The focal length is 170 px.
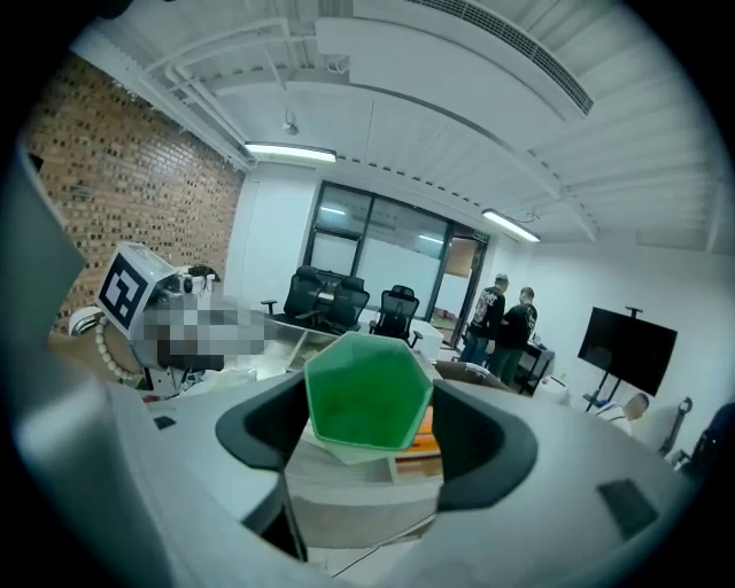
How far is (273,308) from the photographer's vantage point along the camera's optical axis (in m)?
2.84

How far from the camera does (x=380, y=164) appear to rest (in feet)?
7.62

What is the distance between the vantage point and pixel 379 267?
3152 mm

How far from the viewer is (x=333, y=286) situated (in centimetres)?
315.0

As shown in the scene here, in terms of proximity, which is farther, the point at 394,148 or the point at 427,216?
the point at 427,216

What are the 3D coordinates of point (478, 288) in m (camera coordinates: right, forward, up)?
(2.274, 3.212, 0.053)

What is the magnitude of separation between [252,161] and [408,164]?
8.665 feet

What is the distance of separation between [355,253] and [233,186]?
2.44m

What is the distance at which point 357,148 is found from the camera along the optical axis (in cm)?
200.0

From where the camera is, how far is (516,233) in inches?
105.72

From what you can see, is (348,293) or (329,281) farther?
(329,281)

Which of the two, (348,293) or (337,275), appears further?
(337,275)

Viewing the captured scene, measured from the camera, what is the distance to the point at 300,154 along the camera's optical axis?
1628mm

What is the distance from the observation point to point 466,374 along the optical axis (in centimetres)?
62.6

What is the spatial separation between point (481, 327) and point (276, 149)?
3366 mm

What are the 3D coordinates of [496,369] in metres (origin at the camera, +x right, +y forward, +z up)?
(1.855, 2.030, -1.123)

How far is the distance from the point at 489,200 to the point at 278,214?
3.52m
